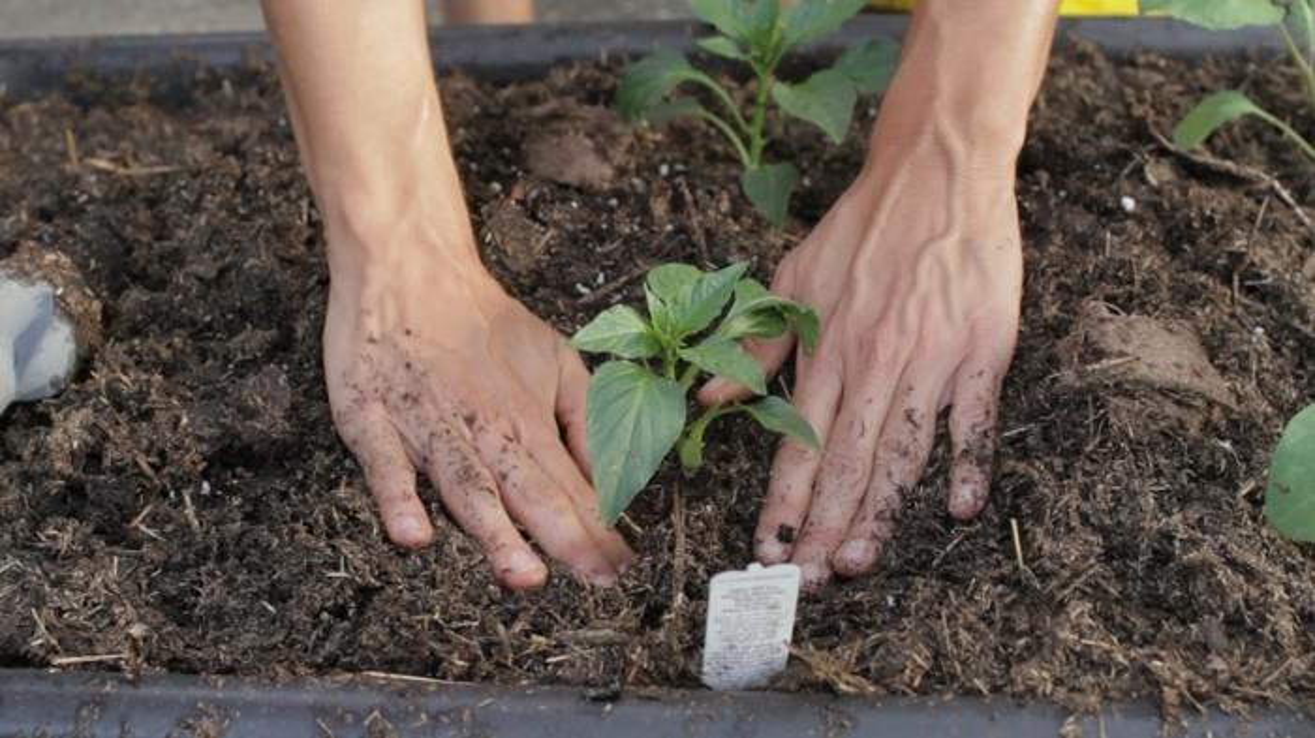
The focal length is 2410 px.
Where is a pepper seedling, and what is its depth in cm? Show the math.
Pixel: (675, 369)
Opposite edges: (594, 487), (763, 288)
Span in pixels = √((763 - 594)² + (487 - 288)²) = 261 px
Actual span ≈ 11.0 cm
Depth = focal length · actual span / span in pixels = 2410 · 11.0 / 261 = 101.6 cm
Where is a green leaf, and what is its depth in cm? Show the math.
Pixel: (630, 430)
Opposite edges: (611, 524), (641, 367)
Span in pixels = √((641 - 611)² + (524 - 367)²) = 160 px
Actual span ≈ 6.5 cm
Depth = focal length · actual span / span in pixels = 2410 · 6.5 / 160 = 97.9 cm
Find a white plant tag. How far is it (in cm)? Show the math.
Pixel: (748, 626)
Opposite edges: (726, 688), (778, 564)
Span in pixels = √((778 - 726)² + (688 - 564)²) = 134 px
Actual span ≈ 5.4 cm
Depth = focal length · actual span / span in pixels = 2410 · 5.4 / 134 = 97.1 cm
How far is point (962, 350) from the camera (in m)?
1.097
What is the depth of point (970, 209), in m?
1.121
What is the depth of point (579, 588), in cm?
102.9
